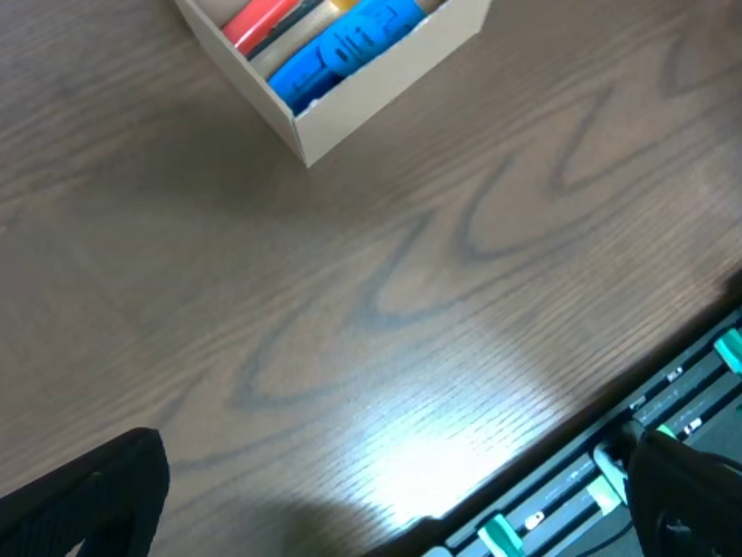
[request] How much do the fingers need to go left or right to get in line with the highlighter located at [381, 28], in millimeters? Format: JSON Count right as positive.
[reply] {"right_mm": -10}
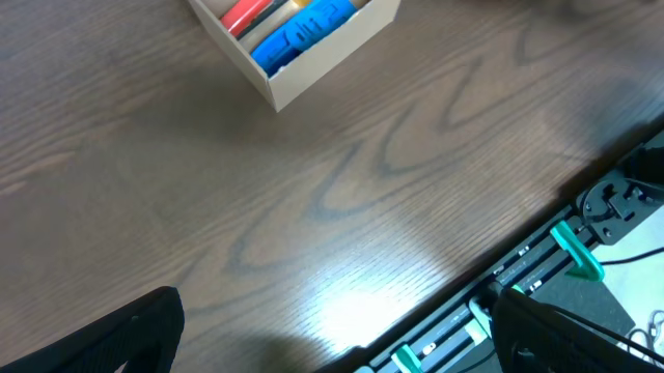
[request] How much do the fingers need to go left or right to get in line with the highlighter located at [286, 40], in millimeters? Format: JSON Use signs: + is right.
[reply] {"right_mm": -55}
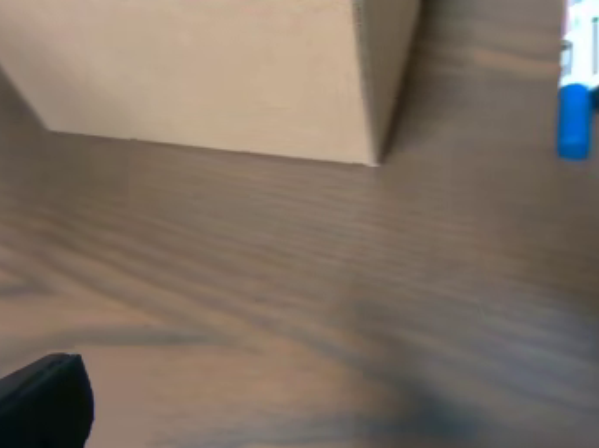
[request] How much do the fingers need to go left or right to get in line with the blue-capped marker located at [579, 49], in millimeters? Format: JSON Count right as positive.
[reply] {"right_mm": 119}
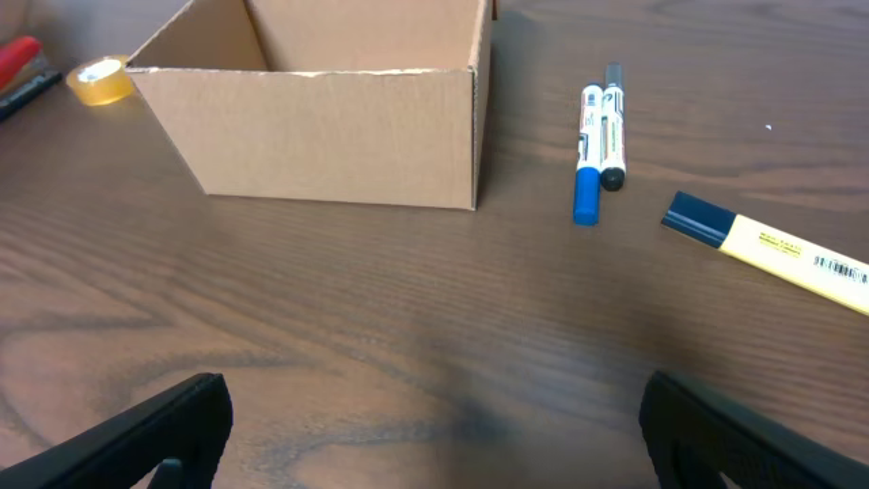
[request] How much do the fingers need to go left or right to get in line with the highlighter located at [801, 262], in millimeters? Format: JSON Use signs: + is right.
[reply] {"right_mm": 193}
